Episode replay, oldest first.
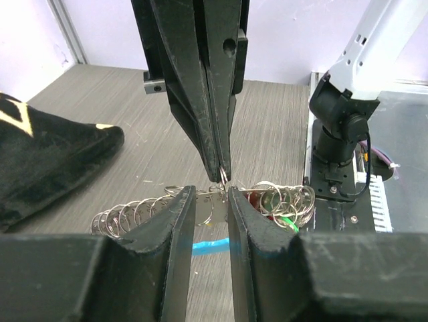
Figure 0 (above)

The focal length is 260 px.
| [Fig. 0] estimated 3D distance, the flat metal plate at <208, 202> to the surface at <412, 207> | 0.39 meters. |
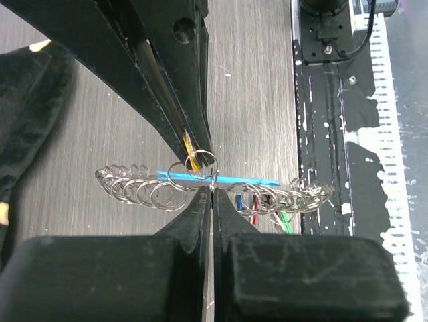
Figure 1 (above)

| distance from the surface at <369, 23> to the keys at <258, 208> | 0.35 meters. |
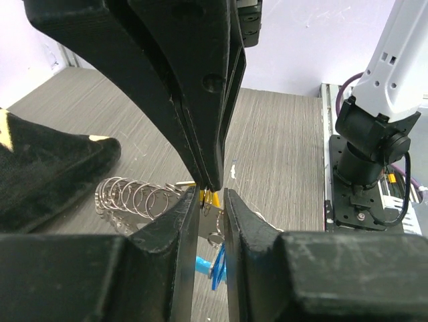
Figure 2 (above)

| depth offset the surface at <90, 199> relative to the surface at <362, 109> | 0.09 meters. |
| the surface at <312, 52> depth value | 0.61 meters. |
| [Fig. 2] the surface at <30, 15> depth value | 0.06 meters. |
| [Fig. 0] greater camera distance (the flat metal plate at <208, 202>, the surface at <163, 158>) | The surface at <163, 158>. |
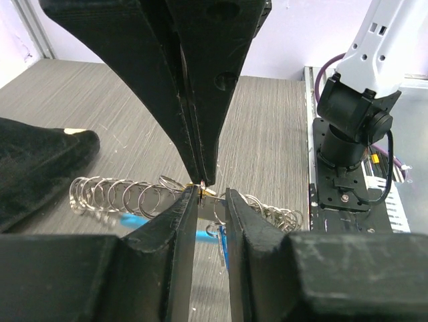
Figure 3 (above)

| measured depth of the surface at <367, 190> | 0.38 meters. |
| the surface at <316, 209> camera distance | 0.37 meters. |
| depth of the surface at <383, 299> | 0.03 meters. |
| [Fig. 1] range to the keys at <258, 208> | 0.16 meters. |
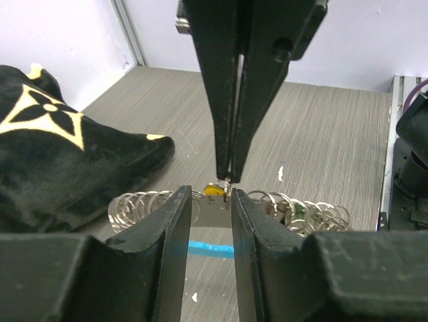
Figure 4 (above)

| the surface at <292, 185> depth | 0.43 meters. |
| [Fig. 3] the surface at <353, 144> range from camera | 0.37 meters. |
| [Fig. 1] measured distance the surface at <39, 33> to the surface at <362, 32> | 0.54 meters. |
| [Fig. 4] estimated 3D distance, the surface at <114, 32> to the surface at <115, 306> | 0.88 meters. |
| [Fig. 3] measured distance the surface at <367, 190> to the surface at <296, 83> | 0.31 meters. |
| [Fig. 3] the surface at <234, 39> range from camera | 0.07 meters. |
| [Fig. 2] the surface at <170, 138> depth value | 0.12 meters. |
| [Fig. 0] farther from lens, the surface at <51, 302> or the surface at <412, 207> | The surface at <412, 207>. |
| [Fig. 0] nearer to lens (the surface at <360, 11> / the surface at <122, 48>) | The surface at <360, 11>. |
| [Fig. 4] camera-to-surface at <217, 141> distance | 0.13 meters. |
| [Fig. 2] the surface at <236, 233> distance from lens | 0.08 meters. |
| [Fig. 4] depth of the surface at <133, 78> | 0.77 meters. |
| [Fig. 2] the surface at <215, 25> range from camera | 0.07 meters. |
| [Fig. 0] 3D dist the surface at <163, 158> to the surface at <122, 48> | 0.47 meters. |
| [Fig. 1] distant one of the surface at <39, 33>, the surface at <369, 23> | The surface at <39, 33>. |
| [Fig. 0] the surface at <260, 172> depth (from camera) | 0.47 meters. |
